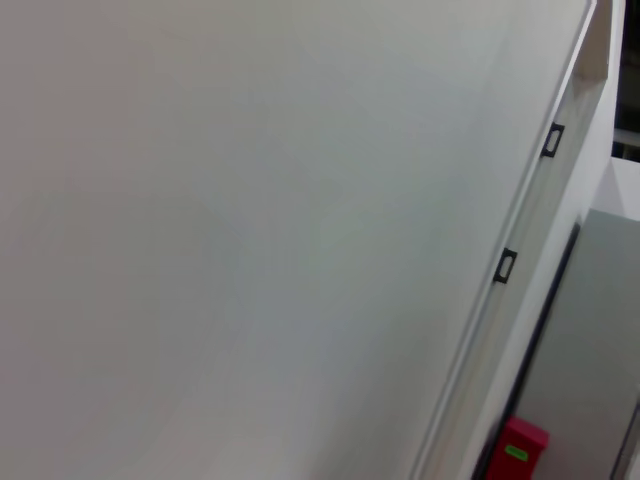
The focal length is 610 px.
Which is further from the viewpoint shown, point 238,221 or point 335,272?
point 335,272

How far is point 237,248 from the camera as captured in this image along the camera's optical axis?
454mm

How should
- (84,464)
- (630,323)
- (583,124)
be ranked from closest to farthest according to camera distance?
(84,464)
(583,124)
(630,323)

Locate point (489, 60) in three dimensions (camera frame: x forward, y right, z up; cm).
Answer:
(79.0, 22.8, 23.4)

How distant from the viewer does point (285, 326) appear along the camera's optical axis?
1.837 feet

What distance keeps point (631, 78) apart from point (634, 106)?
225 mm

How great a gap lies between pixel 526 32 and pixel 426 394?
622 mm

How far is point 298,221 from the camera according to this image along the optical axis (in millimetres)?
517

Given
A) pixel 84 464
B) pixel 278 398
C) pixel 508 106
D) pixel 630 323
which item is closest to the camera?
pixel 84 464

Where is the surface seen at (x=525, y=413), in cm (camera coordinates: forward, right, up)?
(204.4, 70.9, -56.9)

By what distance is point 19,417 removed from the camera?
33.3cm

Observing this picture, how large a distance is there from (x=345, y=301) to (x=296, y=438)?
0.159 metres

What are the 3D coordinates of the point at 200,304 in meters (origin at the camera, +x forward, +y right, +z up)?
(0.438, -0.080, -0.045)

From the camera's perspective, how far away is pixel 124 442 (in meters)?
0.417

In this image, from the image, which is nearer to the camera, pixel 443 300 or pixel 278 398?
pixel 278 398

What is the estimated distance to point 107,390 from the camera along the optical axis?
1.267 ft

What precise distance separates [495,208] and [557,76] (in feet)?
0.934

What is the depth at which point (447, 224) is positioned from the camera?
87.2 cm

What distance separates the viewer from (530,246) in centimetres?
136.3

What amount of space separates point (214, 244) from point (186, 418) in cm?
14.1

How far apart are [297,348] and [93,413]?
24.5 centimetres

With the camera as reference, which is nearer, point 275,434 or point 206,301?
point 206,301

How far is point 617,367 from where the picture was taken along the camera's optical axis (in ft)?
6.471
